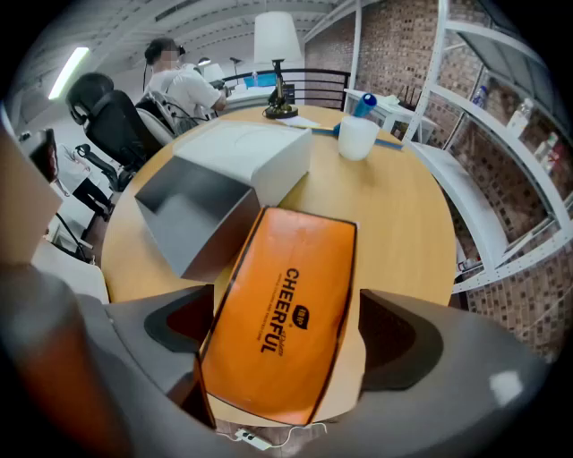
(1) Give the depth of the orange tissue pack near (x=281, y=318) relative to the camera.
Solution: 6.9cm
(2) what is distance of the white-and-grey container near (x=215, y=201) to the camera
Solution: 22.5cm
(3) Camera-to-point at (x=398, y=250) range?
Solution: 18.0cm
(4) How far from the camera would you say the white cup near (x=358, y=136) is?
Solution: 23.0cm
(5) Quick sanity check: the point at (x=372, y=246) more than 11cm out from the camera? True or false?
Solution: true
(6) Report the depth value at the point at (x=306, y=316).
Solution: 6.9cm
(7) What is the direct line distance between the orange tissue pack near (x=281, y=318) and the white cup near (x=358, y=136)?
Solution: 32.8cm
